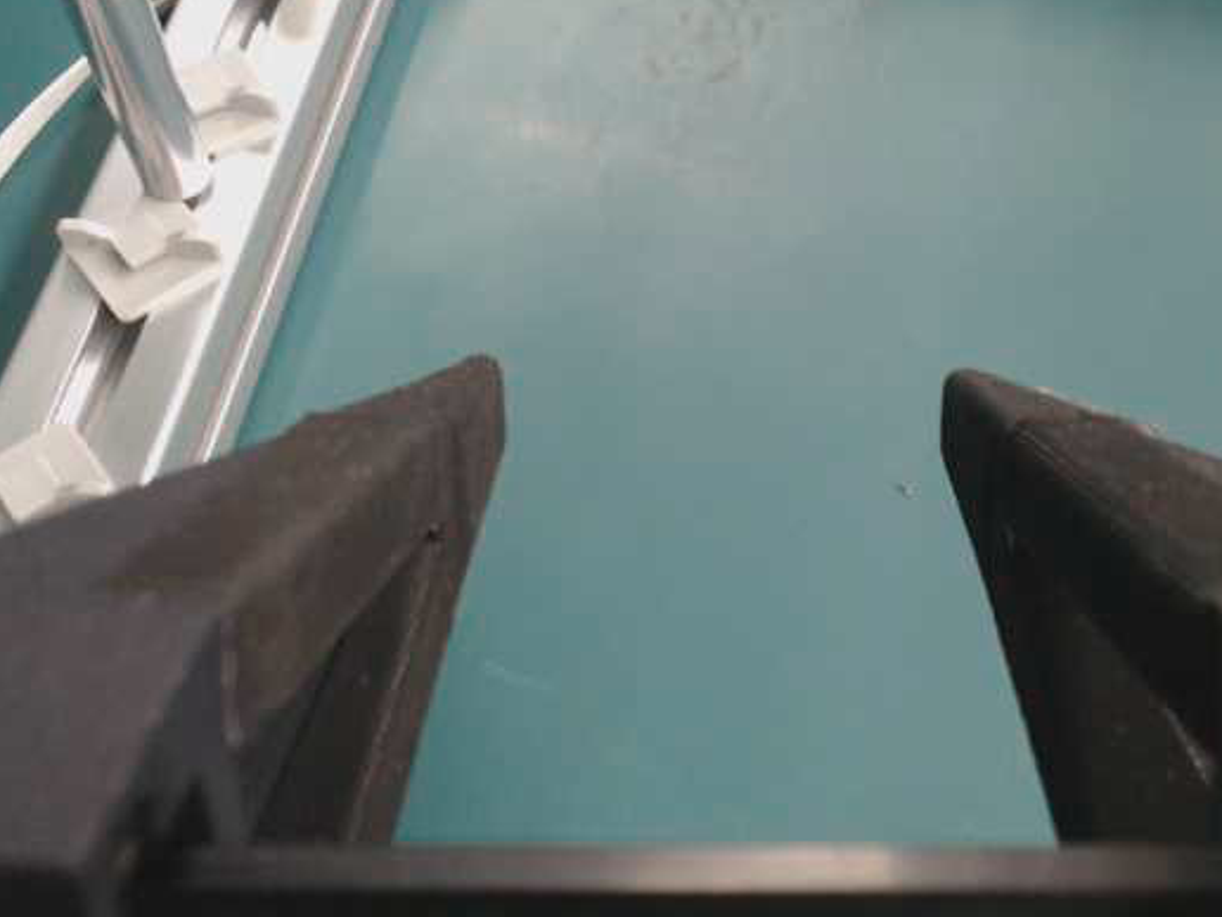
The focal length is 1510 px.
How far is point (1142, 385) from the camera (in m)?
0.287
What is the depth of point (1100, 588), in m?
0.112
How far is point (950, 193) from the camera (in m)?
0.307
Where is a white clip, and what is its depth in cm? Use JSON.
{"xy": [148, 259], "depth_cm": 24.8}
